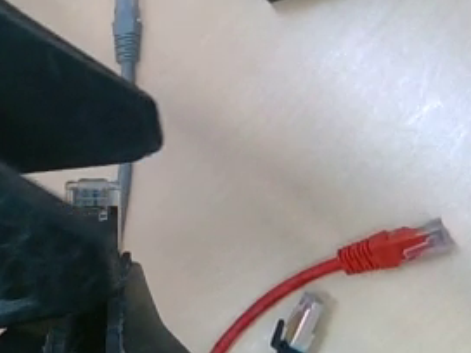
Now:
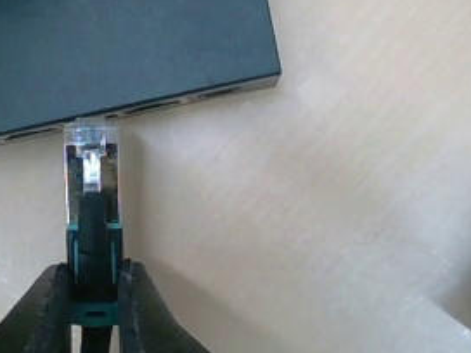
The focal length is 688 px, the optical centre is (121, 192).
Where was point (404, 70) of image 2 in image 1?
out of view
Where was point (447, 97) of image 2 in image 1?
out of view
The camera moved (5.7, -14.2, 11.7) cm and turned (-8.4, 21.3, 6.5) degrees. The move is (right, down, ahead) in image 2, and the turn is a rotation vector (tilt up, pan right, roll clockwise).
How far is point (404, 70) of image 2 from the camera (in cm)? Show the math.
Match in image 1: out of view, so can't triangulate
Estimated depth ≈ 15.2 cm
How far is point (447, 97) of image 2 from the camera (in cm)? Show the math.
Match in image 1: out of view, so can't triangulate
Estimated depth ≈ 15.1 cm
